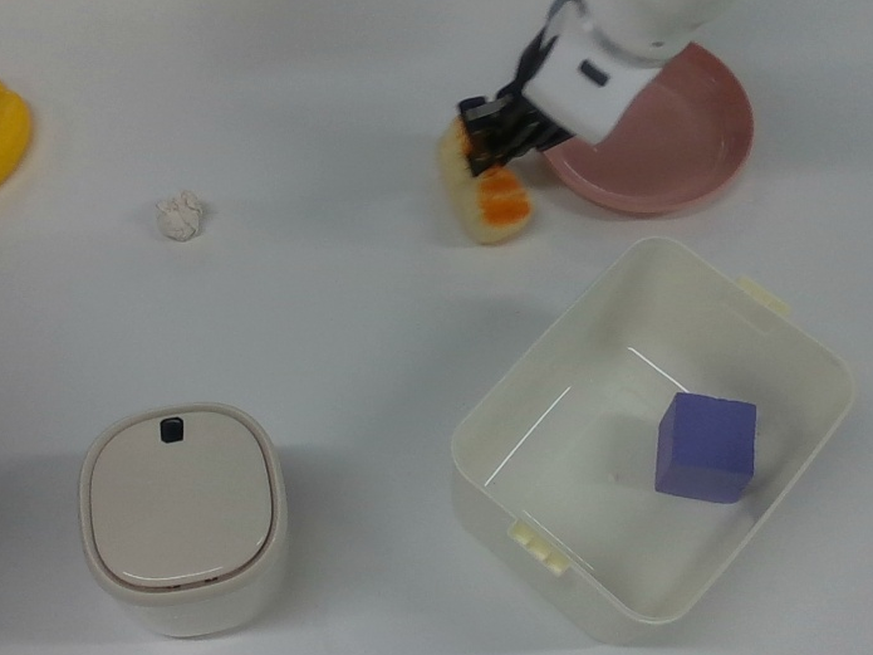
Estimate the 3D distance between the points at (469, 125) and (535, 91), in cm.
11.3
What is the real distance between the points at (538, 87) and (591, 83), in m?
0.035
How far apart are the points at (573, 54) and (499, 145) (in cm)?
16.2
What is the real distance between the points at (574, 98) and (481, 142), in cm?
15.3
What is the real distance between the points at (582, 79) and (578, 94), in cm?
1.1
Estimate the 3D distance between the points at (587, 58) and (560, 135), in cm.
17.3
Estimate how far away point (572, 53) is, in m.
0.741
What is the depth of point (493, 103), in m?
0.850
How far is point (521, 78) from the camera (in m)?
0.824
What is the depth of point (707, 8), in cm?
69.6
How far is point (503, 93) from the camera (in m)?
0.848
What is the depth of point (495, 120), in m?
0.896
